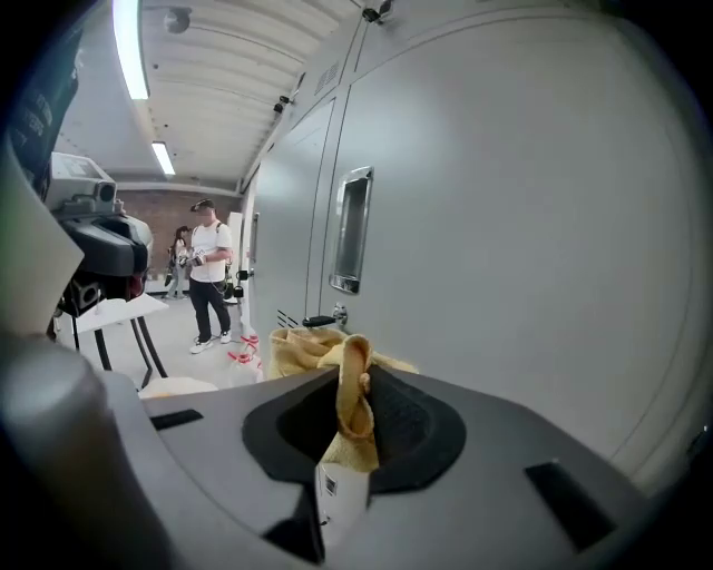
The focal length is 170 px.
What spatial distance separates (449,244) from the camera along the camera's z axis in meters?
0.084

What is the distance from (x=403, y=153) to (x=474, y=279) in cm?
9.8

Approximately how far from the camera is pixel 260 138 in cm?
200.1

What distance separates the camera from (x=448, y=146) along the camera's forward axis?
7.8 centimetres

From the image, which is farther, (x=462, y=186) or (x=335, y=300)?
(x=335, y=300)

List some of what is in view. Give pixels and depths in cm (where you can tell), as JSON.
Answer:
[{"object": "door", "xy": [524, 246]}, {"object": "person", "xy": [210, 273]}, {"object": "handle", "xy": [353, 228], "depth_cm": 13.8}, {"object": "cloth", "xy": [324, 357]}]

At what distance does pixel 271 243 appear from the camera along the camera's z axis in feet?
0.883

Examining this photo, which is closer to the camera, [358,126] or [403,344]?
[403,344]

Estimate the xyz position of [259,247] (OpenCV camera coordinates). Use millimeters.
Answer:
(-201, -72, 310)

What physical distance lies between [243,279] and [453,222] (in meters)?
0.393

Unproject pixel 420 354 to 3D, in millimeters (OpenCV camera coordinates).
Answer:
(39, 45, 97)

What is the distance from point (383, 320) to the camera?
11.7 cm

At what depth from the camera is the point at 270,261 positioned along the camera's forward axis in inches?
10.73

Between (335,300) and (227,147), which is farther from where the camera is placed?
(227,147)

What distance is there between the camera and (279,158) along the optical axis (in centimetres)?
26.3

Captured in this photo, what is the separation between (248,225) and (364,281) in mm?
4229

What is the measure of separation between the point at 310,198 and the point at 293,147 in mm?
141

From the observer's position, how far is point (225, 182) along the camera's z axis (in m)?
3.348
